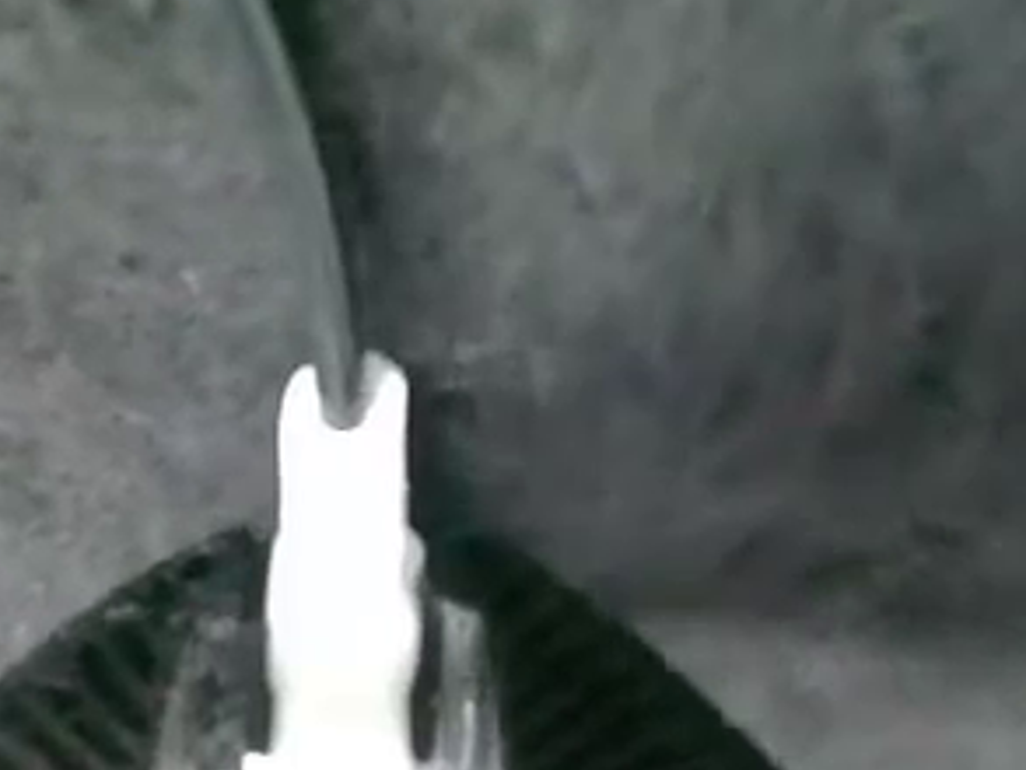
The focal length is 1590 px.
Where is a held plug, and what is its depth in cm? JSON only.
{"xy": [341, 726], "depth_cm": 11.5}
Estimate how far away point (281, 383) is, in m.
0.110
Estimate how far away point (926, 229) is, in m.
0.086
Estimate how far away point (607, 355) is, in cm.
10.0
